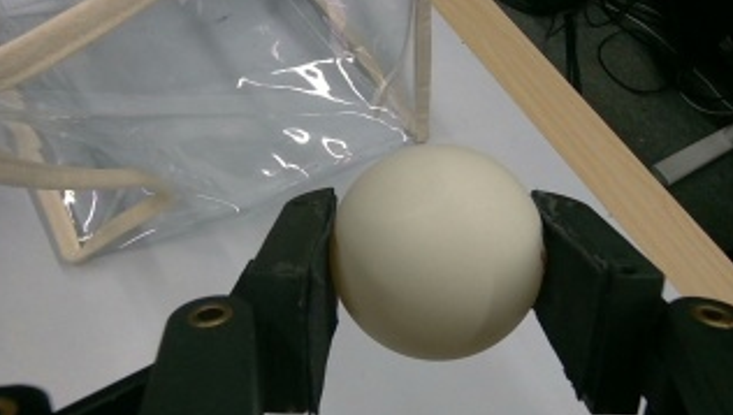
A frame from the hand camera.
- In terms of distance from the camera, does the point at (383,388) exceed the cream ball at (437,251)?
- Yes
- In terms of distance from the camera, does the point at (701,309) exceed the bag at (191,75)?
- No
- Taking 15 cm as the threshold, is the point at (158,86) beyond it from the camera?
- Yes
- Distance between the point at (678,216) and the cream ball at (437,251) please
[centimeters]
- 43 cm
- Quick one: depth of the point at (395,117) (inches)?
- 15 in
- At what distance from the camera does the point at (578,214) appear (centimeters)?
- 9 cm
